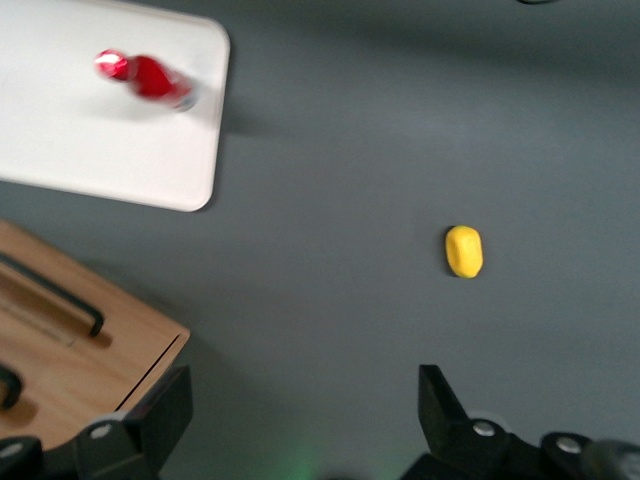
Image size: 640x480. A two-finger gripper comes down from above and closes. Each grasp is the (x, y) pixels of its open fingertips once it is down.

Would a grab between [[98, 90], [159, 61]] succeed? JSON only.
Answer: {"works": true}

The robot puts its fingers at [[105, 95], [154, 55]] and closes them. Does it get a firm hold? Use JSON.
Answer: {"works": true}

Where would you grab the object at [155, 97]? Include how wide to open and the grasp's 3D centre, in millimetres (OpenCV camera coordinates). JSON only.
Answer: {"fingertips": [[126, 96], [141, 50]], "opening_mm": 49, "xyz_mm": [-198, -173, 396]}

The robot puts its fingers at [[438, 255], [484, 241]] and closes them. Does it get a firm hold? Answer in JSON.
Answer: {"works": true}

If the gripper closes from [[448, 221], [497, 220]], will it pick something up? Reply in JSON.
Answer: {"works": false, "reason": "slips"}

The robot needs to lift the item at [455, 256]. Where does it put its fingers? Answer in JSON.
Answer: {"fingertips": [[440, 253], [482, 246]]}

